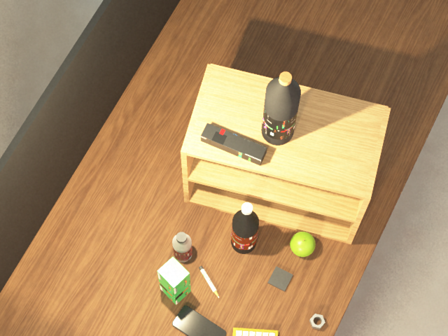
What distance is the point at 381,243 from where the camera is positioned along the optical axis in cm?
390.5

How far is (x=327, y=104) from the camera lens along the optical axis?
266.4 cm

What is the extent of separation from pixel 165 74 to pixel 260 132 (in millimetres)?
612

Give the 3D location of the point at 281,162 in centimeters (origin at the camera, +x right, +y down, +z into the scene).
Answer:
(15.2, -1.6, 259.7)

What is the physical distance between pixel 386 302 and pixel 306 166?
4.572 feet

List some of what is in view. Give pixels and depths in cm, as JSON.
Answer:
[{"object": "box", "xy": [174, 280], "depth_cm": 267.7}, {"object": "phone", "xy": [196, 324], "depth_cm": 281.3}]

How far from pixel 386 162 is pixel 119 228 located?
0.850 m

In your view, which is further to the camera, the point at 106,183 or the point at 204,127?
the point at 106,183

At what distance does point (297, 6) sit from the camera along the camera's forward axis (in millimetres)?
3232

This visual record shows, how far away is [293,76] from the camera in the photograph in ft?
10.277

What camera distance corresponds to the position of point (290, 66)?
3147 mm

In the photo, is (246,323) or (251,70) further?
(251,70)

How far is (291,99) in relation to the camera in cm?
238.9

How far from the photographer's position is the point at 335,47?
3174 millimetres

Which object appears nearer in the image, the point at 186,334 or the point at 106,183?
the point at 186,334

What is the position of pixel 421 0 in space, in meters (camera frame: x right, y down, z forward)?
(0.657, -0.559, 3.247)

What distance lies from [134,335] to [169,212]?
388 mm

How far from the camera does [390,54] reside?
3.167m
